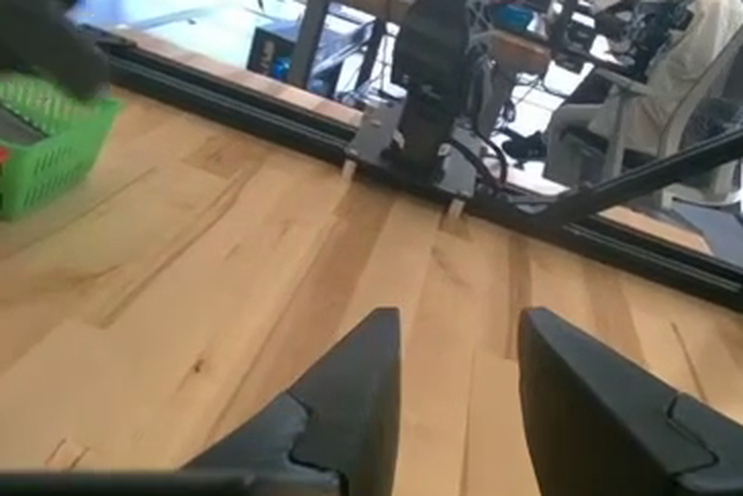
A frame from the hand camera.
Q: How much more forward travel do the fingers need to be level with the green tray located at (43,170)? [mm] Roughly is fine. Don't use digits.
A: two hundred ninety-one millimetres
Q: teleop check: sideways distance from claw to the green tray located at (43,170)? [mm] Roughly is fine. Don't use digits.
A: left by two hundred thirty-six millimetres
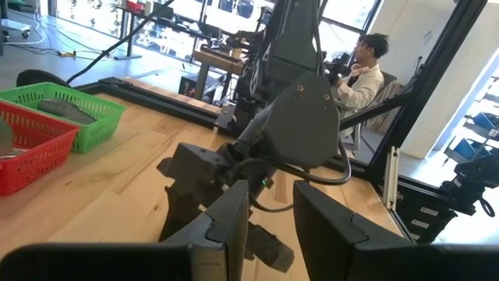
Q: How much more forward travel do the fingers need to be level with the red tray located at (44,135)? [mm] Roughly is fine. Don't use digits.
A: two hundred forty-four millimetres
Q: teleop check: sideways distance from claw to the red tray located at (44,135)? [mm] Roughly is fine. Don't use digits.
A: left by three hundred nine millimetres
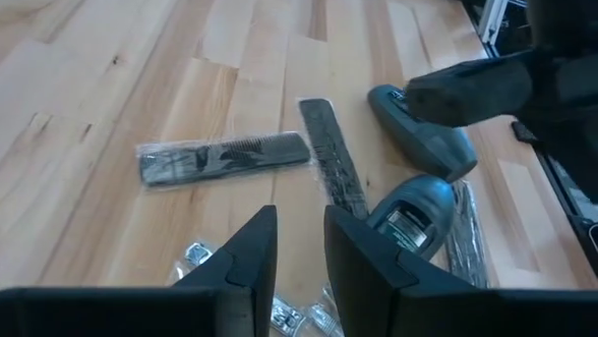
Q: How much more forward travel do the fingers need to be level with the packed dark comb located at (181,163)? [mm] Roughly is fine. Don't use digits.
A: one hundred twenty-three millimetres
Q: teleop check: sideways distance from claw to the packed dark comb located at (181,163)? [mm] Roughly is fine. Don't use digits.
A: left by seventy-seven millimetres
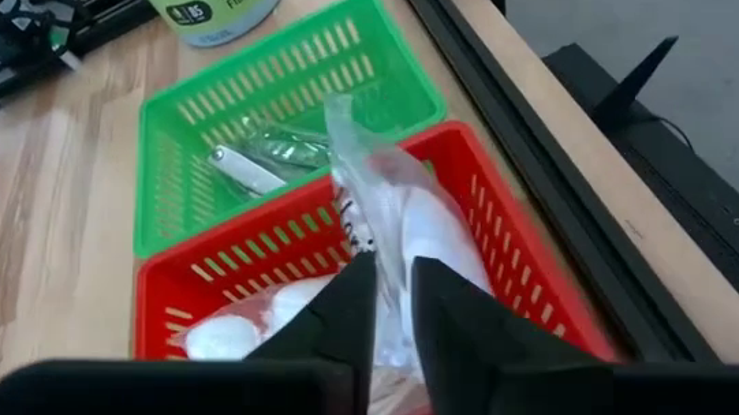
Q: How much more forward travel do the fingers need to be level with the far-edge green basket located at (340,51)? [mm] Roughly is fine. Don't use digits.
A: one hundred eighty millimetres
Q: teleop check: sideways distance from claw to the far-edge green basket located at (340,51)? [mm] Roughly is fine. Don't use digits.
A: left by seventeen millimetres
